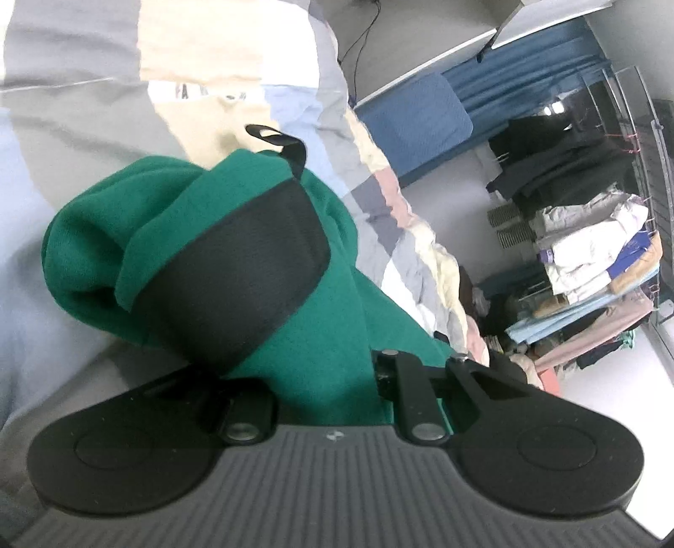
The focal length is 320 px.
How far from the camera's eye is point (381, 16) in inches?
46.33

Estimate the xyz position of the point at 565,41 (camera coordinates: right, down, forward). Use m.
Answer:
(1.723, -1.686, 1.469)

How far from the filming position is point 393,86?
140.1cm

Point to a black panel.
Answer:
[244,278]

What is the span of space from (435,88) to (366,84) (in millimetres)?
348

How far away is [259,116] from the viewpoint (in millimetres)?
479

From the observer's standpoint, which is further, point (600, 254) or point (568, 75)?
point (568, 75)

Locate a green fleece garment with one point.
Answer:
(168, 219)

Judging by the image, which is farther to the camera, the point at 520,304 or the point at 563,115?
the point at 520,304

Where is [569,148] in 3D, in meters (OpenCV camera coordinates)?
(1.224, -0.613, 1.269)

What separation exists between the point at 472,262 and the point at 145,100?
2.783 metres

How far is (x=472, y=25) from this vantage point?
1.092 meters

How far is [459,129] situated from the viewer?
142.8 cm

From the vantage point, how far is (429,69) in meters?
1.376

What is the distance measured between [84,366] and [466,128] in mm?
1688

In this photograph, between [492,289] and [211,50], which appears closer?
[211,50]

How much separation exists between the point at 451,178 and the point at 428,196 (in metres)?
0.244

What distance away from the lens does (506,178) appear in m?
1.454

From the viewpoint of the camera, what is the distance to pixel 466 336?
955 millimetres
